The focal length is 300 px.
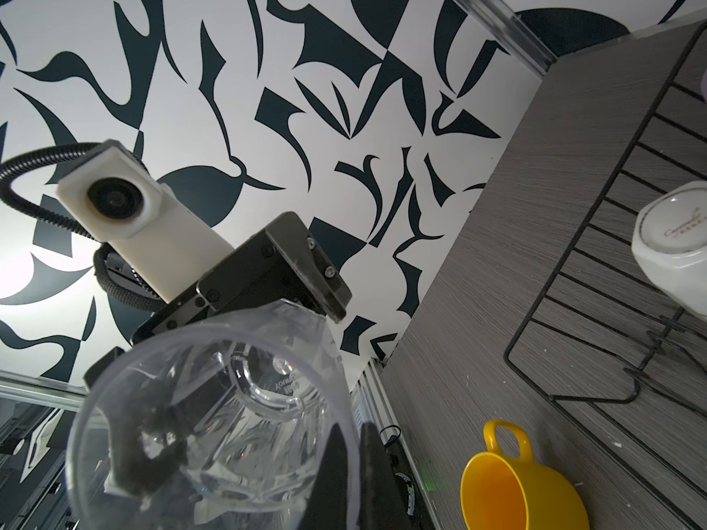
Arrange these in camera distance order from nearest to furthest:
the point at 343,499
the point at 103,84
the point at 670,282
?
the point at 343,499, the point at 670,282, the point at 103,84

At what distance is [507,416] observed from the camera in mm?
392

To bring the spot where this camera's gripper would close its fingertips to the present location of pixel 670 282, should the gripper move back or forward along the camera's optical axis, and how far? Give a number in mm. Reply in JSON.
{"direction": "forward", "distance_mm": 108}

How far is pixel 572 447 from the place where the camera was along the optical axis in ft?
1.040

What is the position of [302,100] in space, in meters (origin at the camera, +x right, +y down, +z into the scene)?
(-0.091, -0.273, 0.531)

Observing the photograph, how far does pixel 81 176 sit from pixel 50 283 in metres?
0.614

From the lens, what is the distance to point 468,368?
47.5 centimetres

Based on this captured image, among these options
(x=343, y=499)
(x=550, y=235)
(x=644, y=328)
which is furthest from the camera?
(x=550, y=235)

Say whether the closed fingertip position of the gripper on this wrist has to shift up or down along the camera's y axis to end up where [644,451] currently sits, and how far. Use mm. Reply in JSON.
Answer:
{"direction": "down", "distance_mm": 107}

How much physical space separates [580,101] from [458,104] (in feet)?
0.651

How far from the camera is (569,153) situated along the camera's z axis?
45.4 centimetres

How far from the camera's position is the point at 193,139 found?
1.716 ft

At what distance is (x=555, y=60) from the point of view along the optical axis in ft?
1.833

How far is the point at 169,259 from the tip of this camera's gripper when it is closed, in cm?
13.9

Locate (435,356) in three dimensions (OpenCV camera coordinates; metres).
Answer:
(0.153, 0.159, 0.551)

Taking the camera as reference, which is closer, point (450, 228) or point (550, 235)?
point (550, 235)

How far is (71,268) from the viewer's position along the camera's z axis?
1.818ft

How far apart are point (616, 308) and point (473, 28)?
1.643ft

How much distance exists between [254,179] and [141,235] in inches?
16.89

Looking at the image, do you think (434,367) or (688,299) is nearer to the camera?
(688,299)

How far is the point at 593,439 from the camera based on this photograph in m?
0.294

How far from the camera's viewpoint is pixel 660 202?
20.5cm

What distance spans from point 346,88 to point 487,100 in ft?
0.931

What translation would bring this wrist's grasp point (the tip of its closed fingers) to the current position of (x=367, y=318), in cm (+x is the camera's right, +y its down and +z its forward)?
(3.1, 6.7, 60.8)

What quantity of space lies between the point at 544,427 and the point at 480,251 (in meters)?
0.277

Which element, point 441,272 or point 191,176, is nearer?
point 191,176

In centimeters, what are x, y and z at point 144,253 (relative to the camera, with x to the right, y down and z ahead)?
(-11.3, -0.6, 16.2)
